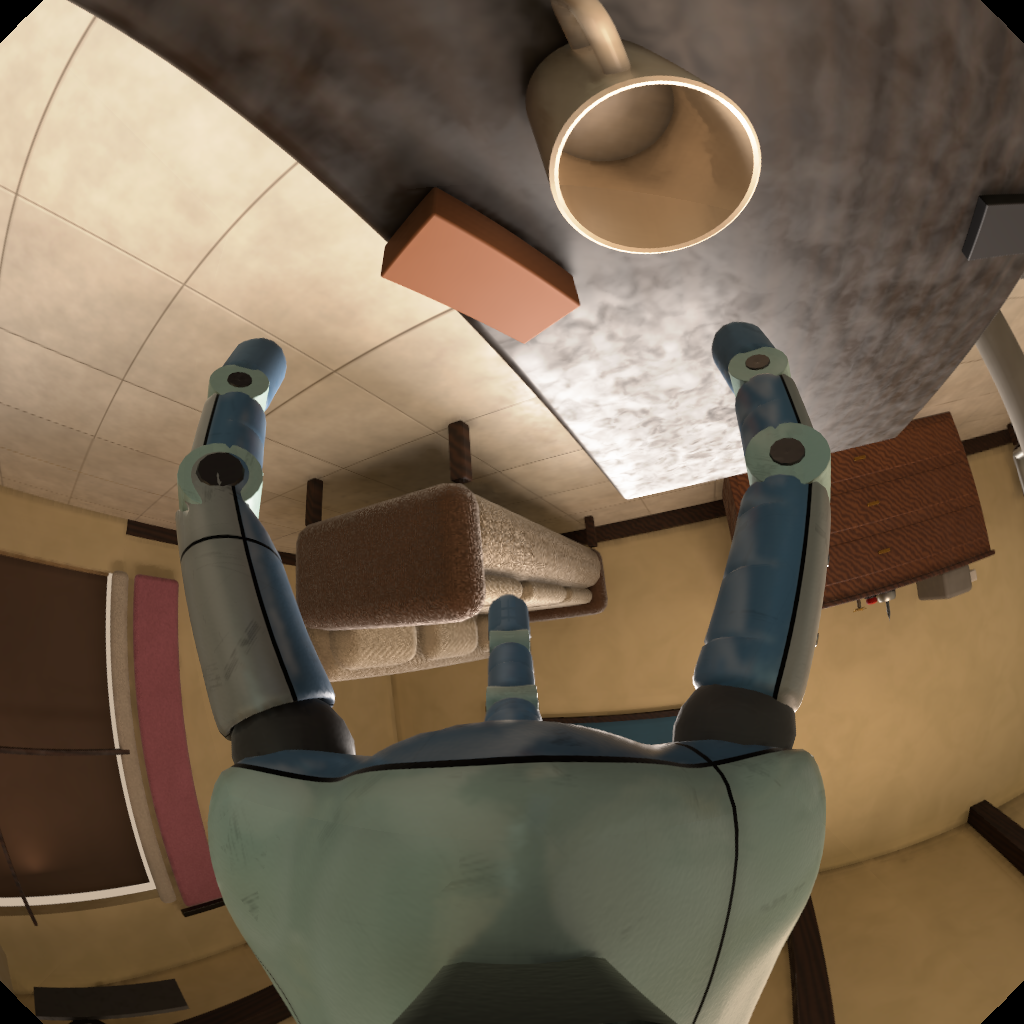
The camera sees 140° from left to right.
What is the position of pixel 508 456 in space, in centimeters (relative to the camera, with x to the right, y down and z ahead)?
(-1.5, -23.7, 177.5)

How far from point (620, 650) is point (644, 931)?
10.616 ft

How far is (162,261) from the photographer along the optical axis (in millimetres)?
540

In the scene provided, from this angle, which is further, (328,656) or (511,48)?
(328,656)

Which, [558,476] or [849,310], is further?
[558,476]

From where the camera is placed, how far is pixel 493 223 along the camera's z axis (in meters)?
0.228

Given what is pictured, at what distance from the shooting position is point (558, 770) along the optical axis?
0.025m

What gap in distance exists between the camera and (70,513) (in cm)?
150.6

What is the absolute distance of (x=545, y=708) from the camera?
3.128 m

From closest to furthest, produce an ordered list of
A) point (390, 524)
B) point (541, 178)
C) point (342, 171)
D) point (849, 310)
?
1. point (342, 171)
2. point (541, 178)
3. point (849, 310)
4. point (390, 524)

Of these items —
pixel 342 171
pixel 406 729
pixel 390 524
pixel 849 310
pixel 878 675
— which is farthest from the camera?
pixel 406 729

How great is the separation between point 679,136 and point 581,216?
0.308 ft

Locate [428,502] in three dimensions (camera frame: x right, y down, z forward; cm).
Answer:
(-26.6, -3.0, 131.4)

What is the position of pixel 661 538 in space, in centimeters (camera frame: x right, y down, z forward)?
(113.1, 20.1, 302.6)

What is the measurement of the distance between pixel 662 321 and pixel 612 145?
0.632 ft

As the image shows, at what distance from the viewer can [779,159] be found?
0.536 feet

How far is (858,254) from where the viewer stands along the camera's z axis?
226mm

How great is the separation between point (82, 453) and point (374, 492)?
1476 millimetres

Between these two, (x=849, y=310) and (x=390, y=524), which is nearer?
(x=849, y=310)

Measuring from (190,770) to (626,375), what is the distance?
3095mm

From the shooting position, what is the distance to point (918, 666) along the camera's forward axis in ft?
6.145

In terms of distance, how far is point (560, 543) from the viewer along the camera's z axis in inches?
81.06

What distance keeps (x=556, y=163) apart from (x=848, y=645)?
3.352m
